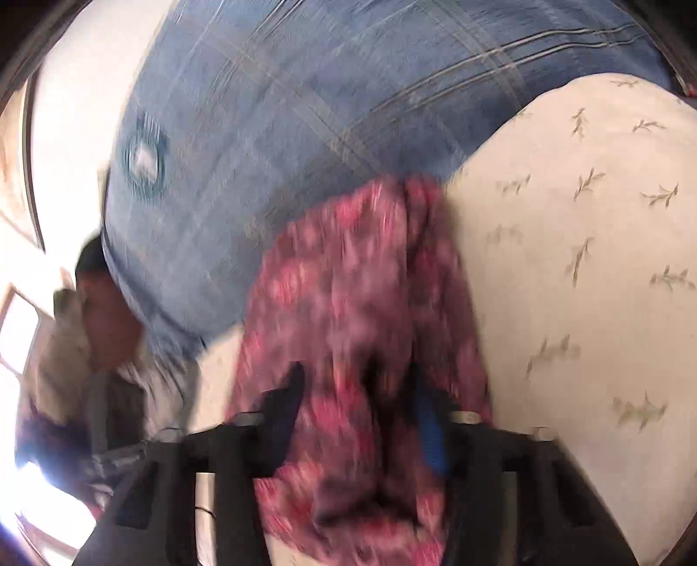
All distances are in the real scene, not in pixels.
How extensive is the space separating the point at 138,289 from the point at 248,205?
43.3 cm

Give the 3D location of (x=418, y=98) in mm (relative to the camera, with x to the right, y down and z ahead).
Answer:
(54, -162, 170)

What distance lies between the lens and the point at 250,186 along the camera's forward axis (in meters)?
0.28

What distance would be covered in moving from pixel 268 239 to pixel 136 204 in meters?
0.29

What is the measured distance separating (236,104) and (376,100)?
0.15 metres

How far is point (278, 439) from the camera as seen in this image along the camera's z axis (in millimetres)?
76

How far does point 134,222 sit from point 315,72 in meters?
0.42

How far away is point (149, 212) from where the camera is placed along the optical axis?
0.34 metres

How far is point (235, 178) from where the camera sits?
0.900 feet

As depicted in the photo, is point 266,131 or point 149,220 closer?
point 266,131

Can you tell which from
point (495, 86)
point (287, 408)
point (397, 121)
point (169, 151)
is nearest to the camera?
point (287, 408)

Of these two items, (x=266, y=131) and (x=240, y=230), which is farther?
(x=240, y=230)

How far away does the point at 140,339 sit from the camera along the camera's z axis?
580 mm

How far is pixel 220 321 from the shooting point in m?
0.47

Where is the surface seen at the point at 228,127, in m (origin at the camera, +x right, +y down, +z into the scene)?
(-0.138, -0.188, 0.232)

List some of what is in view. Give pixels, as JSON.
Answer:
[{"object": "garment", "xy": [348, 305]}, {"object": "person", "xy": [99, 313]}]

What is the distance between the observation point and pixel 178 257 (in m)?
0.40

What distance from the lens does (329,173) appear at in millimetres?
244
